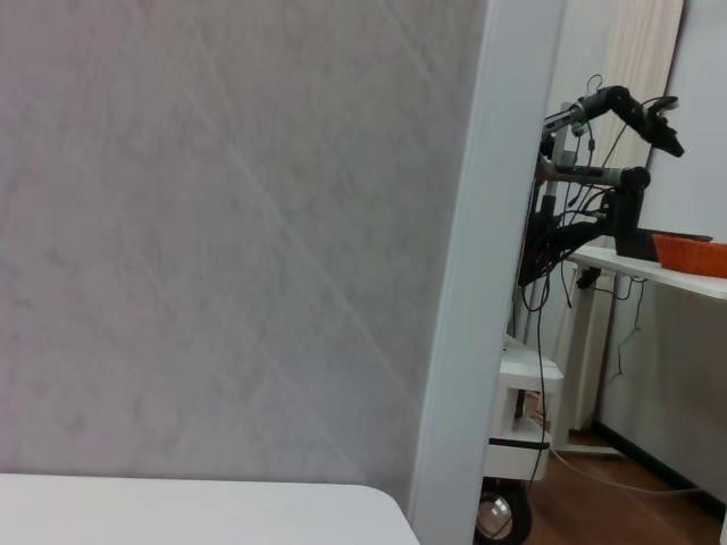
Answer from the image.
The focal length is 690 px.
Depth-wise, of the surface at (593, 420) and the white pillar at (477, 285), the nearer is the white pillar at (477, 285).
